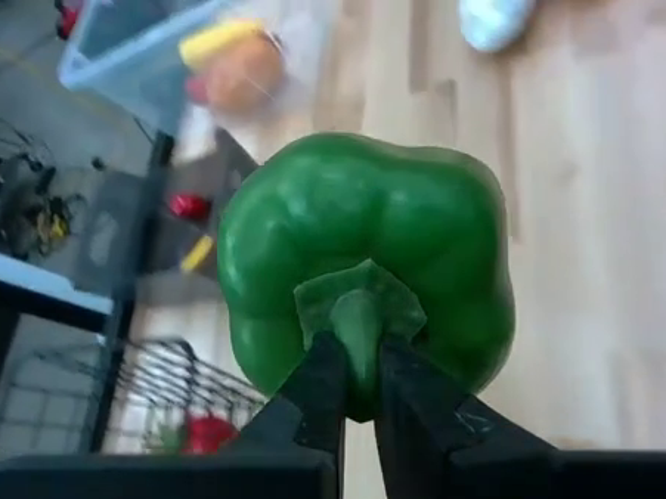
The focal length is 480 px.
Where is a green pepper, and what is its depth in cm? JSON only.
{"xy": [362, 242], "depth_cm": 11.1}
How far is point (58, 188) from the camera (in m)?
2.843
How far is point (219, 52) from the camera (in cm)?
43.0
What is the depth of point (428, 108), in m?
0.405
